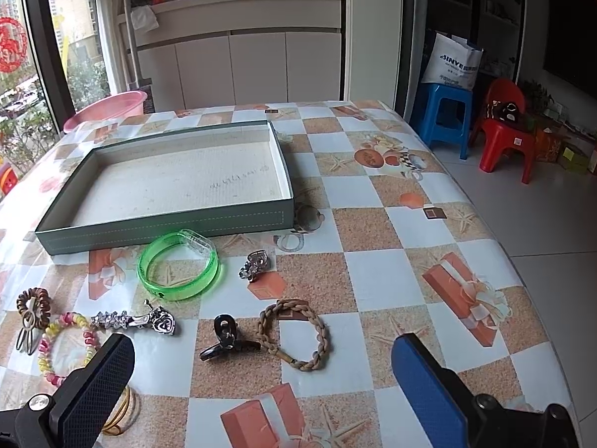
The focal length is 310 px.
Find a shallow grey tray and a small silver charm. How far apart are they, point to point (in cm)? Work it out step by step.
Shallow grey tray: pixel (213, 180), depth ≈ 36.9 cm
Small silver charm: pixel (257, 263), depth ≈ 26.8 cm
Difference across the image ≈ 11.3 cm
Depth difference = 36.9 - 26.8 = 10.1 cm
Straight-line distance = sqrt(difference across the image^2 + depth difference^2) = sqrt(11.3^2 + 10.1^2) = 15.2 cm
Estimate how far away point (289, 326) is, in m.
0.227
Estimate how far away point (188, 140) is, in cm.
43.4
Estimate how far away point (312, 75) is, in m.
1.410
